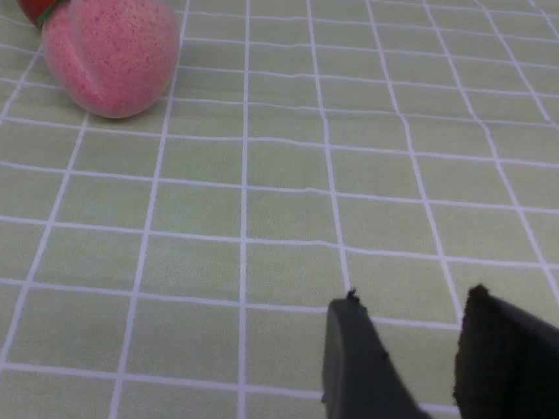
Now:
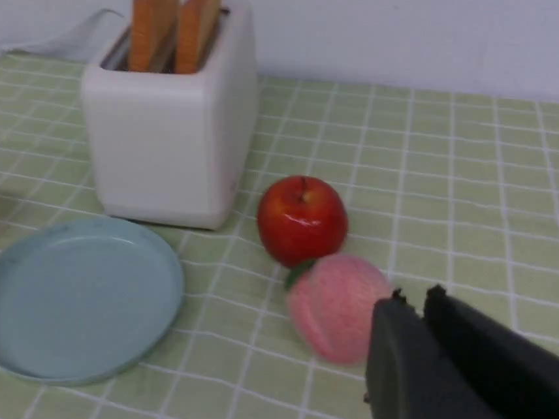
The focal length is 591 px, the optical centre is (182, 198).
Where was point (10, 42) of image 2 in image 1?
out of view
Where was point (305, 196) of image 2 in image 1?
out of view
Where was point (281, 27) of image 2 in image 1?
out of view
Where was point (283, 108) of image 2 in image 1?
out of view
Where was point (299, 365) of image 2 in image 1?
[66, 131]
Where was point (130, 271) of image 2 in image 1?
out of view
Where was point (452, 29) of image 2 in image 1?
out of view
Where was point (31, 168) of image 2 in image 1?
out of view
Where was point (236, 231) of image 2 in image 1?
out of view
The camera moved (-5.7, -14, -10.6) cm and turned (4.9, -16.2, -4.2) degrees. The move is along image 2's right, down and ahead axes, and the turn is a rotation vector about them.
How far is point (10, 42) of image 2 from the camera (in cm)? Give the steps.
Match in image 1: out of view, so can't triangulate
Depth by eye ~ 97.9 cm
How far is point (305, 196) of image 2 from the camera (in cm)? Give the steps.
Match in image 1: out of view, so can't triangulate
Depth by eye ~ 50.0 cm
